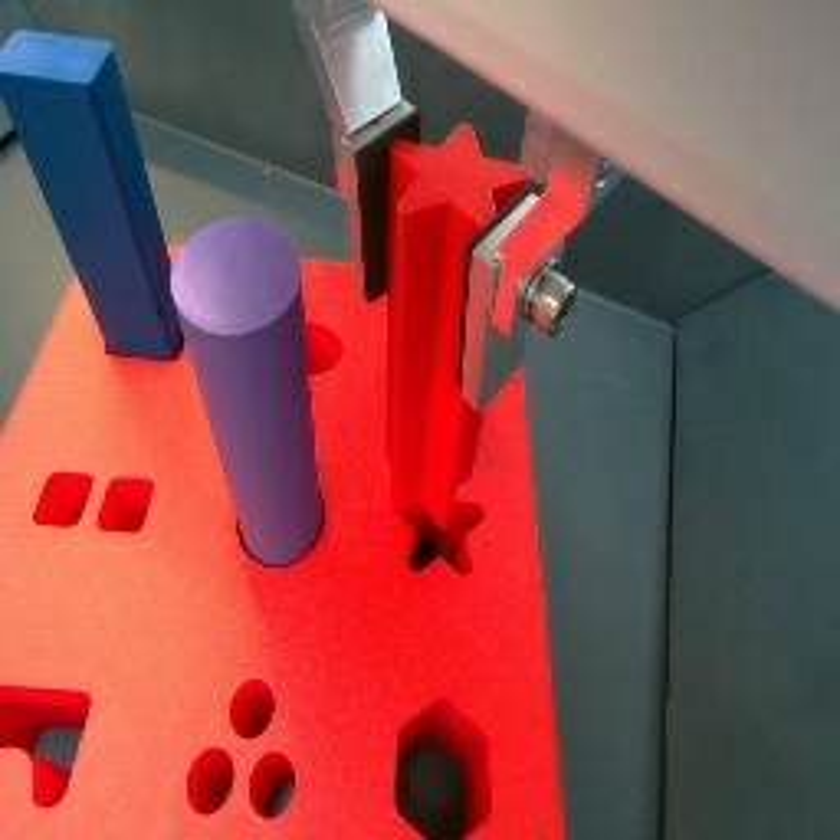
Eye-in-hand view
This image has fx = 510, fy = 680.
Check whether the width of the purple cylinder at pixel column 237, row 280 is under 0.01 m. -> no
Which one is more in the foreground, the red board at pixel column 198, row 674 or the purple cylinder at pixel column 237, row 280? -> The nearer one is the purple cylinder.
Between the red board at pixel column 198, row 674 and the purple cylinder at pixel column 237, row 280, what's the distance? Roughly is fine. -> approx 0.11 m
